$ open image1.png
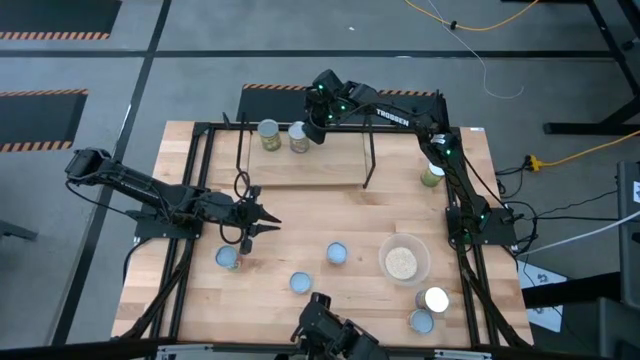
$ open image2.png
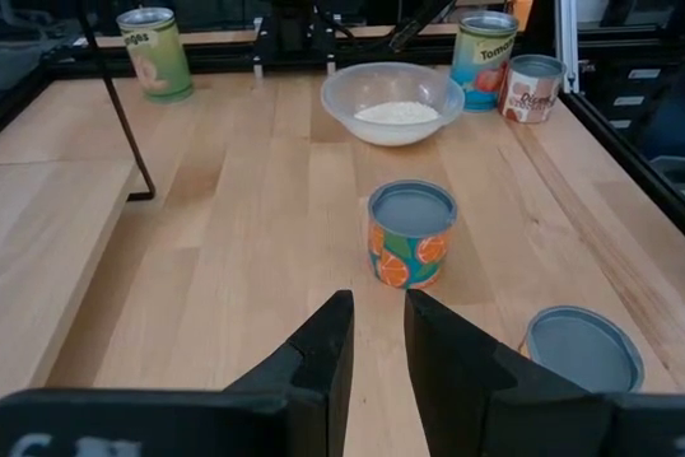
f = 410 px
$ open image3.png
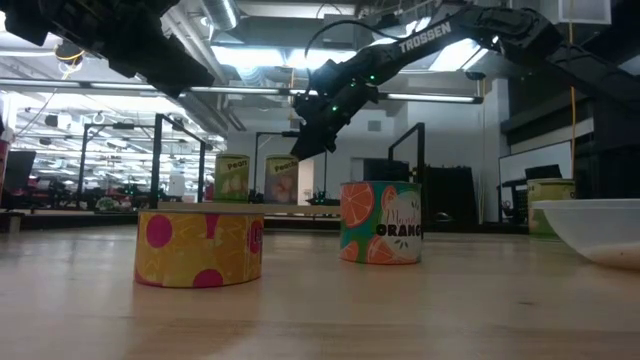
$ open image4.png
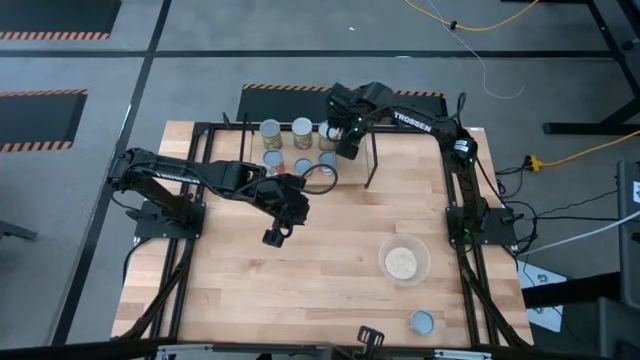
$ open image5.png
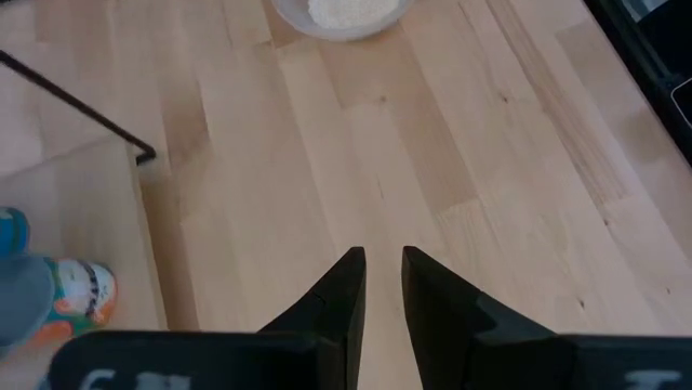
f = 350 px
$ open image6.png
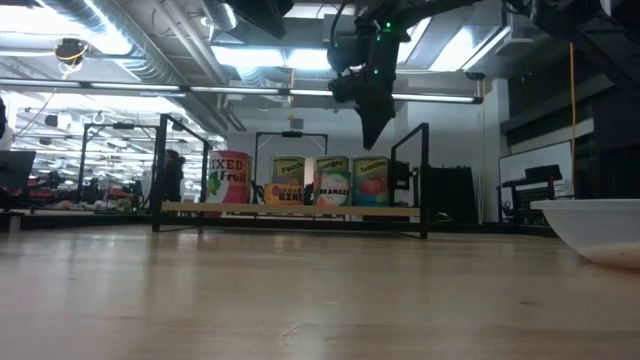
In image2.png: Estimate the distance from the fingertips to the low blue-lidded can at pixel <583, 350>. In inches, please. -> 8.2
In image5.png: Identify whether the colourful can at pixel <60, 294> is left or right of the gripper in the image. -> left
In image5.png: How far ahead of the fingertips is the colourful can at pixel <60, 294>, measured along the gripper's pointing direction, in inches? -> 4.0
